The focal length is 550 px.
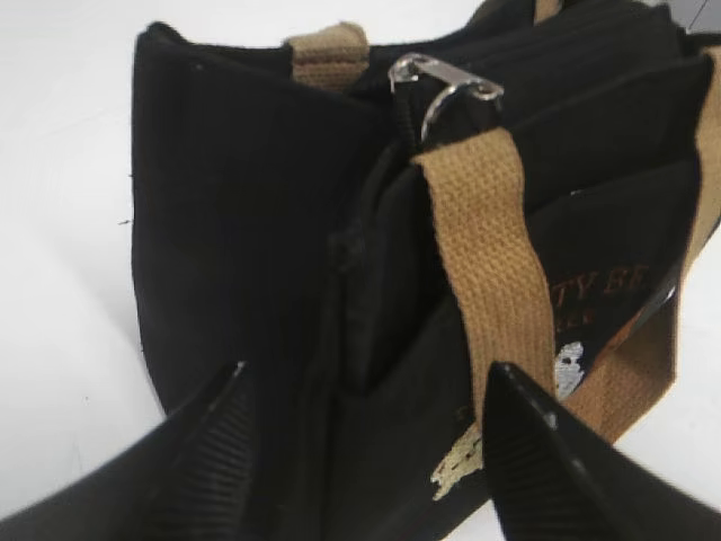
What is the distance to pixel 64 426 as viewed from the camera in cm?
22.4

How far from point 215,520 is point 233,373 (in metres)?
0.026

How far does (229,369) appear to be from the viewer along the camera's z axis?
11.2 centimetres

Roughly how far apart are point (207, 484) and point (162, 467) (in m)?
0.012

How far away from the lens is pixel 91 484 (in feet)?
0.240

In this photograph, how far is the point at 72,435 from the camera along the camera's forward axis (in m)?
0.222

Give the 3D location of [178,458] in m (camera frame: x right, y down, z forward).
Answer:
(-0.026, 0.029, 0.080)

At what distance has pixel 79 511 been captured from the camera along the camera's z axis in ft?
0.218

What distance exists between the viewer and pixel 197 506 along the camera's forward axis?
0.082m

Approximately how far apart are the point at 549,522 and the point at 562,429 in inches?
0.54

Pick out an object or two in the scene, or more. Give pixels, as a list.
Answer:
- tan strap (484, 259)

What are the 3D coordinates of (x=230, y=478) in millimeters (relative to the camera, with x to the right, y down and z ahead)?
(-23, 40, 99)

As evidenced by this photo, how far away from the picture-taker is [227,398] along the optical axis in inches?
3.85

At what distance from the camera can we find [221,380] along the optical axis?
105mm
